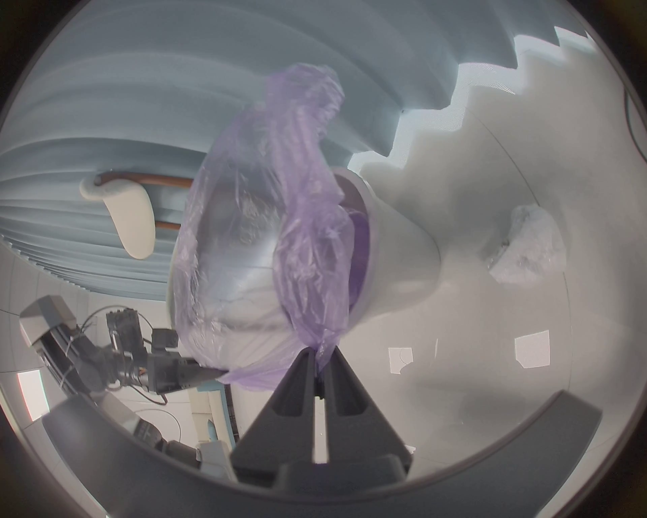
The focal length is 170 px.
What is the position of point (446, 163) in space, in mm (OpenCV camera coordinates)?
(256, -198, 286)

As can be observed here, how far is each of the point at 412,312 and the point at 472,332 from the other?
12.4cm

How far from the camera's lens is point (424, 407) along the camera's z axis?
0.840ft

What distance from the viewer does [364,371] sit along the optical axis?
40.7cm

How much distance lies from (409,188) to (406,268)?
264mm

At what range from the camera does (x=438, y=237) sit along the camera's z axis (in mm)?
299

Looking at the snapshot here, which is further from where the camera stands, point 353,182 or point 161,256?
point 161,256

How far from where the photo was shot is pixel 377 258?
0.137 metres

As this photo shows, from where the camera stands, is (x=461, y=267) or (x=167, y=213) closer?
(x=461, y=267)

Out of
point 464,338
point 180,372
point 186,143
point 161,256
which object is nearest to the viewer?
point 180,372

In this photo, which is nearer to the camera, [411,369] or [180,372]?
[180,372]

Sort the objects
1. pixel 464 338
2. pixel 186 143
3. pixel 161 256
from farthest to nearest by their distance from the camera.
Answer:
pixel 161 256
pixel 186 143
pixel 464 338

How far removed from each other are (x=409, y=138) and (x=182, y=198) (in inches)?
29.58

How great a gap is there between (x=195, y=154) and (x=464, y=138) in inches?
25.66

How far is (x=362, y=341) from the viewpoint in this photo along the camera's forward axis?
1.414ft

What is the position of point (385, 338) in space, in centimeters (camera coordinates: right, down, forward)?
(14.6, 18.5, 37.4)

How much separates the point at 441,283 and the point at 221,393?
3.674 metres

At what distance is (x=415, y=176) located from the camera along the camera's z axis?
1.139 ft

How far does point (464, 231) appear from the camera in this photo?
10.18 inches

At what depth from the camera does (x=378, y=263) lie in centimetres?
14.0

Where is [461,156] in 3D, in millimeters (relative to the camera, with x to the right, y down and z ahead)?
(276, -203, 259)

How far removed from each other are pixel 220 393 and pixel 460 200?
12.503 feet

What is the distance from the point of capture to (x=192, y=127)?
0.269m
